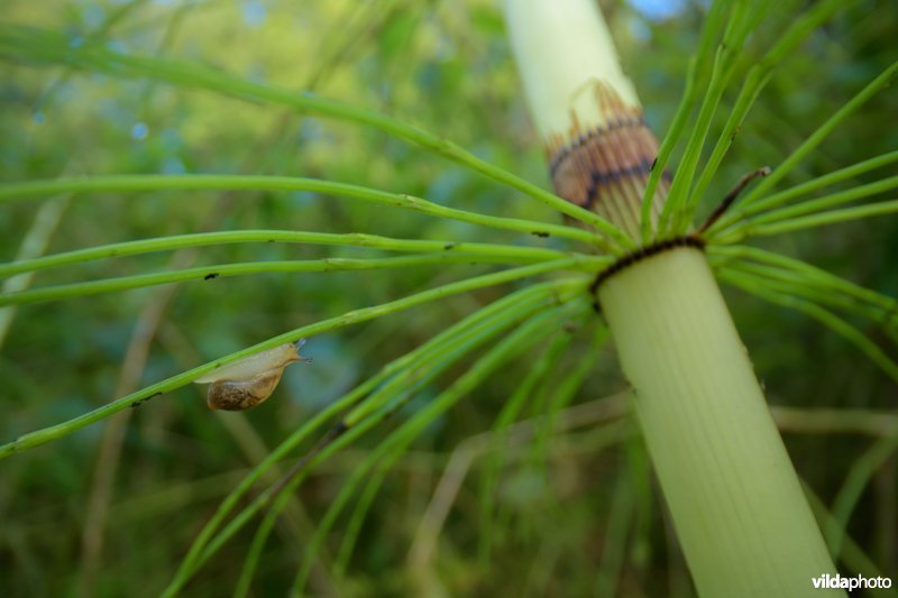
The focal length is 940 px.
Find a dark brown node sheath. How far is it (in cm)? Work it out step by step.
Position in the image: (607, 163)
Endpoints: (593, 85), (632, 236)
Apparent size = √((632 − 593)² + (236 − 85)²) = 156 px
Actual size ≈ 1.8 cm
Depth = focal length × actual size / apparent size = 940 × 1.8 / 156 = 10.8 cm
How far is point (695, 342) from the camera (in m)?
0.099
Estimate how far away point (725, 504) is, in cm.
9.4
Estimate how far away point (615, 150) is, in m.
0.109
